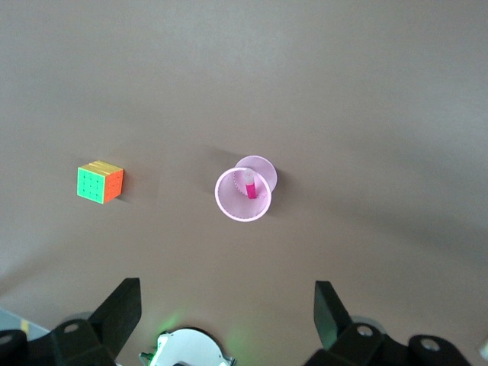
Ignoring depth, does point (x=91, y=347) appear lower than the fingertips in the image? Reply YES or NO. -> YES.
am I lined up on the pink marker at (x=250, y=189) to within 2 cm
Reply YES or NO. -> NO.
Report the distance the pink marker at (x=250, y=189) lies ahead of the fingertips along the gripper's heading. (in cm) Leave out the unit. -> 34.0
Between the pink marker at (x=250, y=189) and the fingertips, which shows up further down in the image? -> The fingertips.
